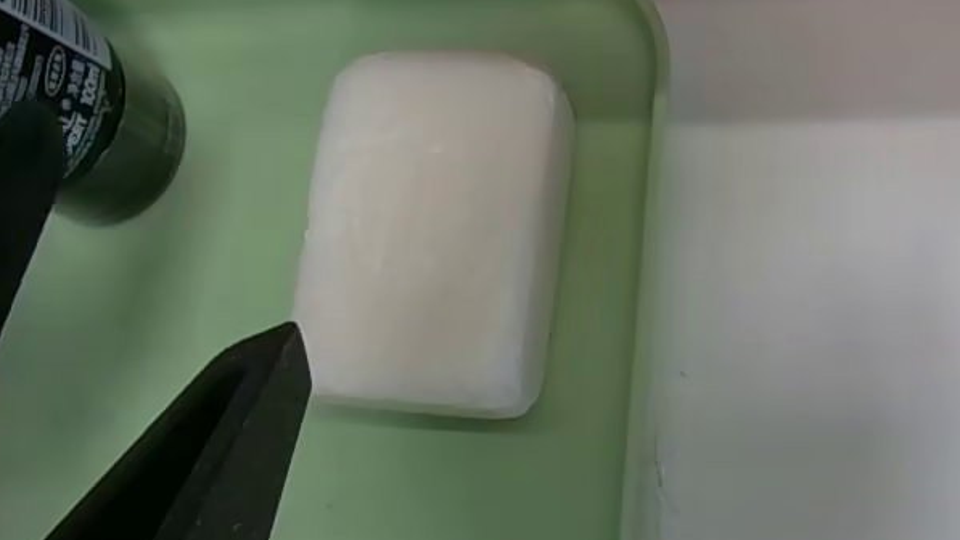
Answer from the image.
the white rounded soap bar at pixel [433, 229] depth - 23.9 centimetres
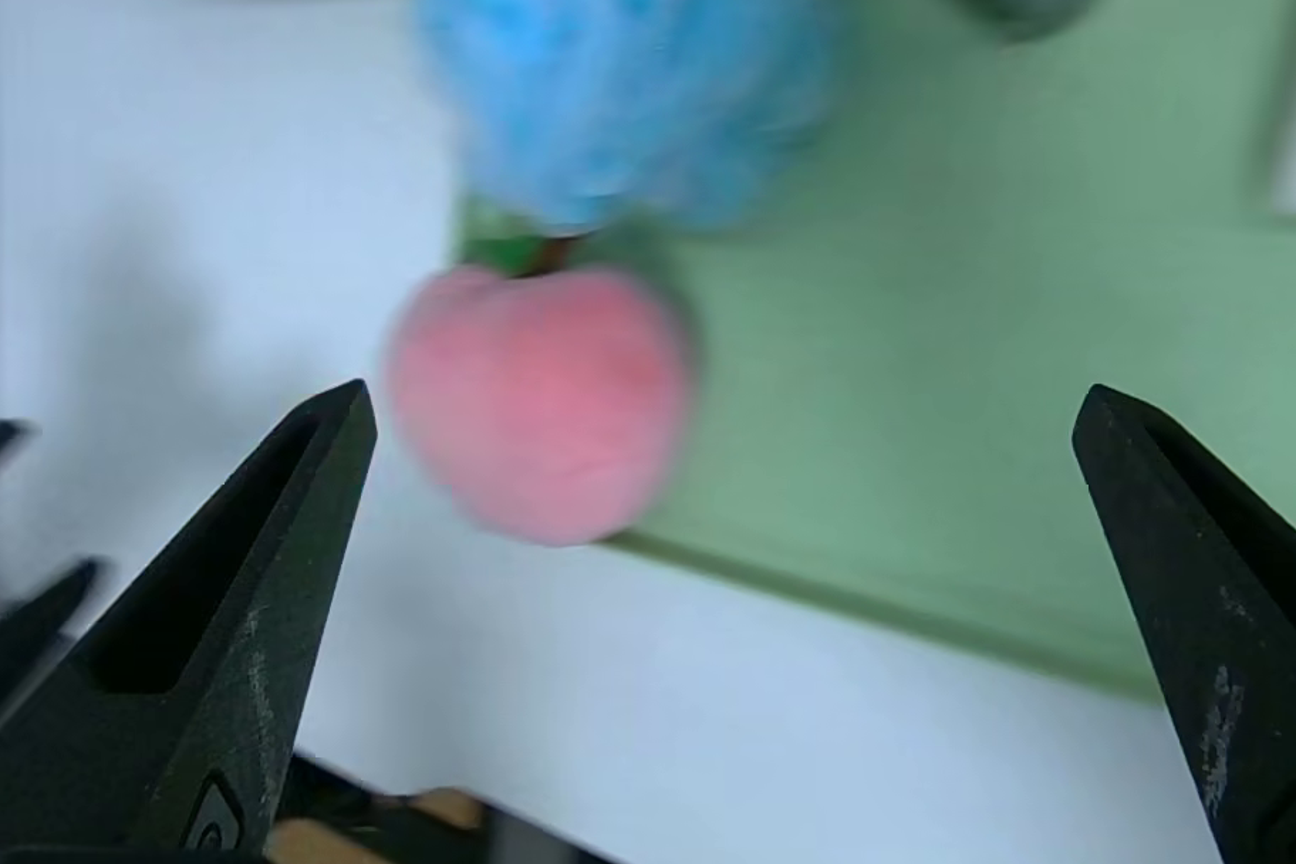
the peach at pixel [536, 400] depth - 30.4 centimetres
